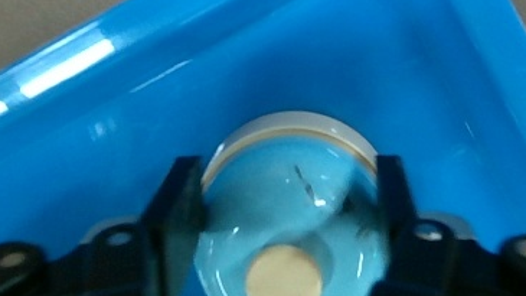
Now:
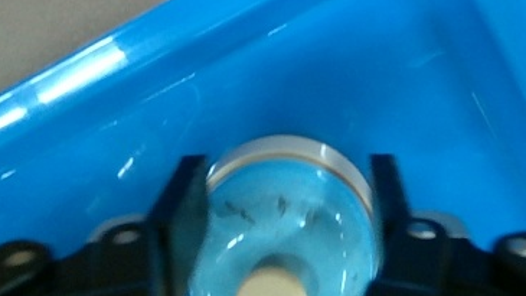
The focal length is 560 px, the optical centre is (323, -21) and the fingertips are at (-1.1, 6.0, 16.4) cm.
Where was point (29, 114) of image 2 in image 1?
[10, 106]
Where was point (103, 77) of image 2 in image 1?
[88, 66]
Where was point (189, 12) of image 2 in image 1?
[168, 2]
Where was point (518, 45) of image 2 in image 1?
[495, 45]
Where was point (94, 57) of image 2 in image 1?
[76, 45]
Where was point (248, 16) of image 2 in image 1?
[229, 7]
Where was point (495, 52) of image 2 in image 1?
[472, 52]
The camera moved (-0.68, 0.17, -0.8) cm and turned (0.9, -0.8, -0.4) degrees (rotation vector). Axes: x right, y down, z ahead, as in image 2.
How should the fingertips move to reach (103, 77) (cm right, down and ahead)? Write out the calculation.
Same point in image 1: (88, 66)
Lens distortion: small
With the camera's turn undone = (88, 66) rotated by (-0.9, 0.8, 0.4) degrees = (96, 73)
Disparity in x = 96 - 103 = -7 px, too small to triangulate
Estimated depth: about 16.0 cm
Right of the camera = (x - centre x) * depth / focal length = (103 - 323) * 16.0 / 560 = -6.3 cm
Down from the camera = (y - centre y) * depth / focal length = (77 - (-21)) * 16.0 / 560 = 2.8 cm
From the fingertips = (right, down, depth) - fingertips = (-6.3, 2.8, 16.0) - (-1.1, 6.0, 16.4) = (-5.2, -3.2, -0.4) cm
Would closing now pinch that exact spot? no
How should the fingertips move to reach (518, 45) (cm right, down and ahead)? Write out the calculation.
Same point in image 1: (495, 45)
Lens distortion: small
With the camera's turn undone = (495, 45) rotated by (-0.9, 0.8, 0.4) degrees = (503, 55)
Disparity in x = 503 - 518 = -15 px
Pixels from centre = 503 - 323 = 180 px
Depth = (focal length * move right - pixels from centre * move ahead) / disparity = (560 * (-0.68) - 180 * (-0.8)) / (-15) = (-380.8 - (-144)) / (-15) = -236.8 / (-15) = 15.8 cm
Right of the camera = (x - centre x) * depth / focal length = (518 - 323) * 15.8 / 560 = 5.5 cm
Down from the camera = (y - centre y) * depth / focal length = (45 - (-21)) * 15.8 / 560 = 1.9 cm
From the fingertips = (right, down, depth) - fingertips = (5.5, 1.9, 15.8) - (-1.1, 6.0, 16.4) = (6.6, -4.1, -0.6) cm
Would closing now pinch that exact spot? no
